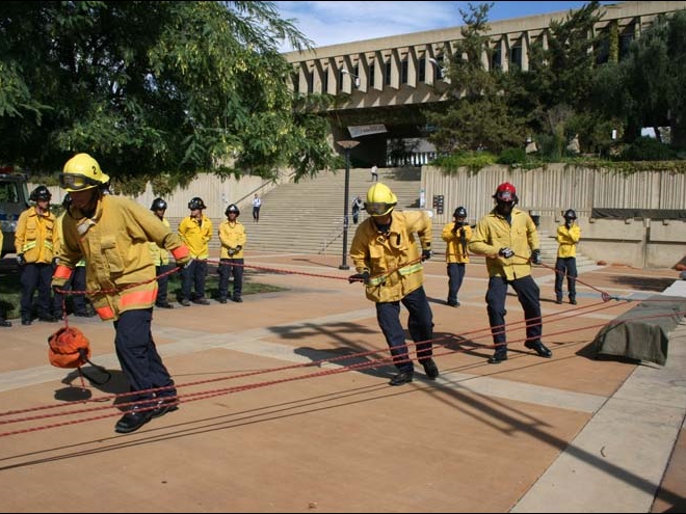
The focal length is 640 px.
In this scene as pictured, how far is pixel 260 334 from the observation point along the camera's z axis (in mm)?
8936

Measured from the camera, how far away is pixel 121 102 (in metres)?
12.6

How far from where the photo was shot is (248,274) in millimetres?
17879

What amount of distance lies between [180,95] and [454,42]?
32.1m

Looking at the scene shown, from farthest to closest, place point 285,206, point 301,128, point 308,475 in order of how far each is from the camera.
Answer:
point 285,206 > point 301,128 > point 308,475

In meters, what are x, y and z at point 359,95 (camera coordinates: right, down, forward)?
(1.19, -12.01, 47.76)

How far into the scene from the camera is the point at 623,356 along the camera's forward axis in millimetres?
7546

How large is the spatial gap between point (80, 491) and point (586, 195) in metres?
27.0

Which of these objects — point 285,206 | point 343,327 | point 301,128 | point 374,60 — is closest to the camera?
point 343,327

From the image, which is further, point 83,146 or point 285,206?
point 285,206

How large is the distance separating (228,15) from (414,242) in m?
8.93

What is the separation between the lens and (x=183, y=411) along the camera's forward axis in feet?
17.8

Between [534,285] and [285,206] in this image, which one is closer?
[534,285]

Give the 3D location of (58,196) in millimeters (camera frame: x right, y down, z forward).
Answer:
(-17304, -3669, 38809)

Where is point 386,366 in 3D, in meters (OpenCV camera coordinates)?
(0.48, 1.23, 7.26)

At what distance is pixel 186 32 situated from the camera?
1219 centimetres

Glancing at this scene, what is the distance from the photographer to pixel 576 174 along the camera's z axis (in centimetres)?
2811

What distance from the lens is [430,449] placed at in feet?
15.1

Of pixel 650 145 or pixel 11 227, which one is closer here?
pixel 11 227

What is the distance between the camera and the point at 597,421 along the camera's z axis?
532 cm

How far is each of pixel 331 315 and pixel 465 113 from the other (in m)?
26.8

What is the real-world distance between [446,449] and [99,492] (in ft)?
7.68

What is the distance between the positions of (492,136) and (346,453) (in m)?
32.0
